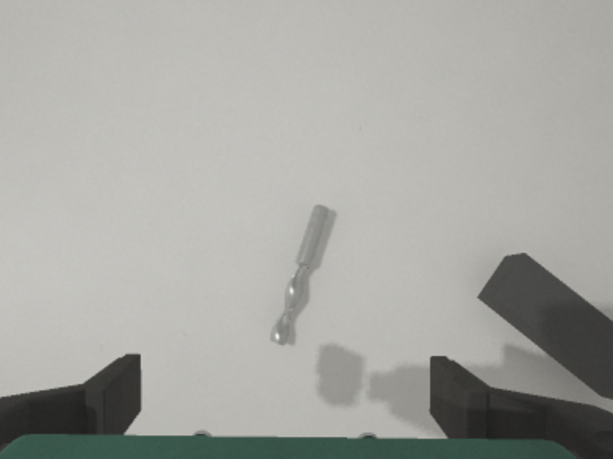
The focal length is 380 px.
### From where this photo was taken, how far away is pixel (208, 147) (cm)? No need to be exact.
About 26cm.

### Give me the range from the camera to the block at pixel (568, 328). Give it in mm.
About 254mm.

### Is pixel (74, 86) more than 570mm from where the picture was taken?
No.

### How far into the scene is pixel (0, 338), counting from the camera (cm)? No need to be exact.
About 22cm.

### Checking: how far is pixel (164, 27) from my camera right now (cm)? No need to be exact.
About 27cm.

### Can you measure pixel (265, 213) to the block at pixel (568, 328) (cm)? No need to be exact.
About 21cm.

